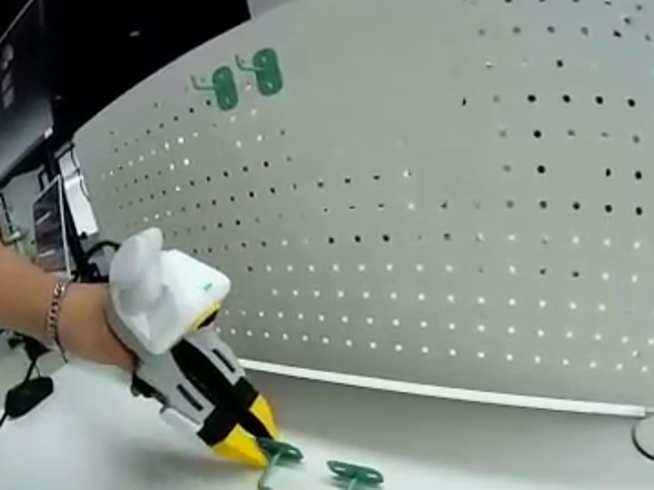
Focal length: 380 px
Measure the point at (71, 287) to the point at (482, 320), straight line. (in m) approx. 0.331 meters
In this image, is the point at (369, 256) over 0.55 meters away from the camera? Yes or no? no
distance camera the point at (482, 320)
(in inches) approx. 11.7 inches
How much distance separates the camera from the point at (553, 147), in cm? approx. 23.5 centimeters
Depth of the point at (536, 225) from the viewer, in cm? approx. 25.7 centimeters
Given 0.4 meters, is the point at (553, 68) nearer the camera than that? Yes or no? yes
